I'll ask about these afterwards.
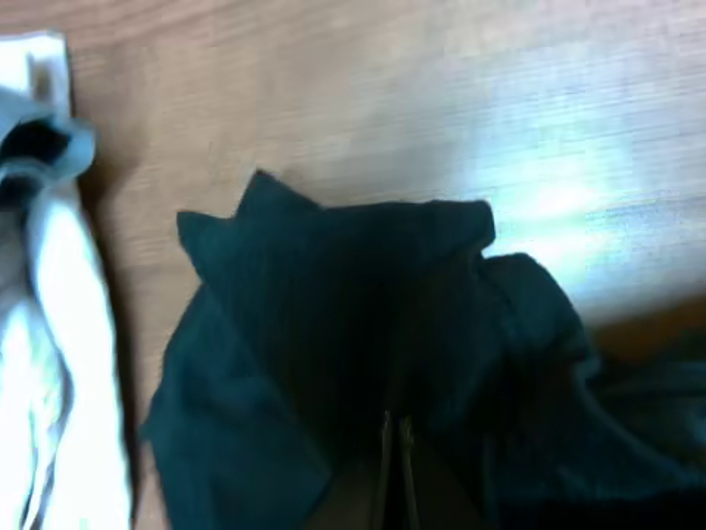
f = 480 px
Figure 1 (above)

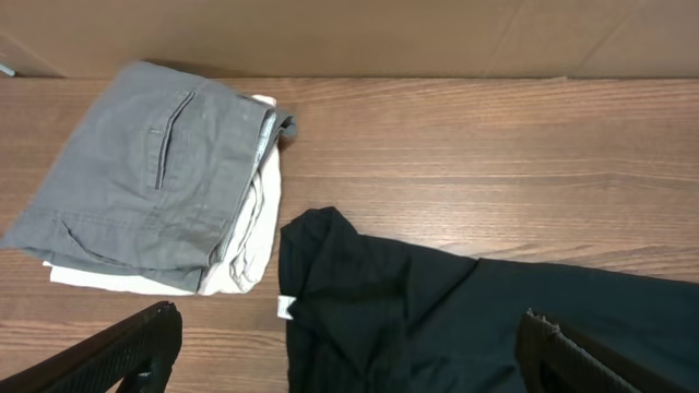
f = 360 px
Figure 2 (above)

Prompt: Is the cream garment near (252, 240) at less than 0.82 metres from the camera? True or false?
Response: true

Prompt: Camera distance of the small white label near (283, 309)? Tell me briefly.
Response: About 0.462 metres from the camera.

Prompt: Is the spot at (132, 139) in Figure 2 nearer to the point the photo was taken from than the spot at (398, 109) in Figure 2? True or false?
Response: true

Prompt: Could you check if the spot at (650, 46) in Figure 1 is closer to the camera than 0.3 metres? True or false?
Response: true

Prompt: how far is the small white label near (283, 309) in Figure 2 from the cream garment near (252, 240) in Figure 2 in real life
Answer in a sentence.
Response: I'd say 0.098 metres.

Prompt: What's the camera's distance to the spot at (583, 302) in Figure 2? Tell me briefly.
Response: 0.442 metres.

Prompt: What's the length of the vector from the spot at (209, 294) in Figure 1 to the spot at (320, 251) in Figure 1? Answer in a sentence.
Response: The distance is about 0.064 metres.

